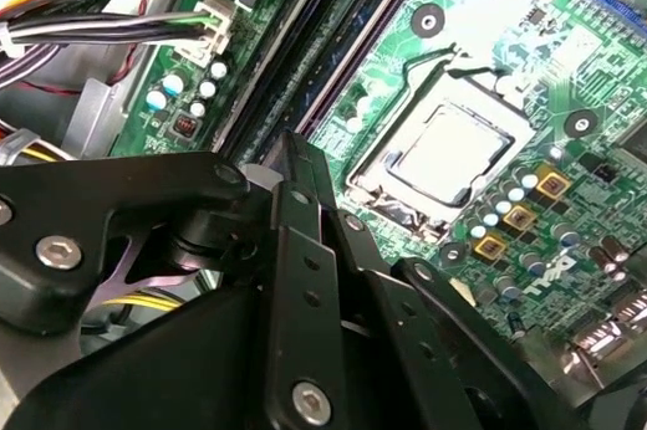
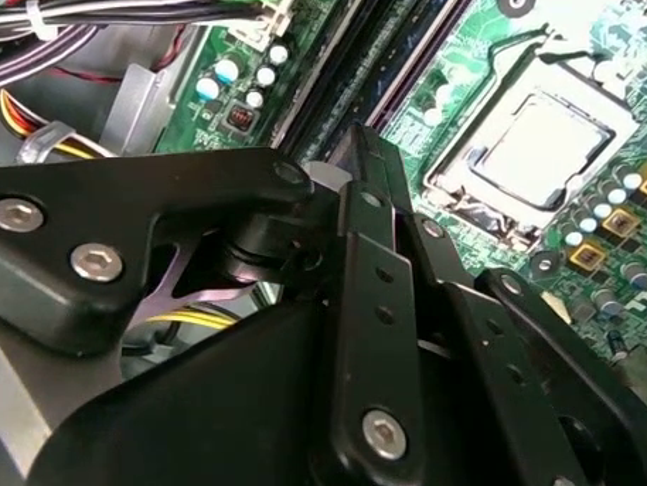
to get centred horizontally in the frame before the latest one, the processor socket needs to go left.
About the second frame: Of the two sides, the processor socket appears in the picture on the right.
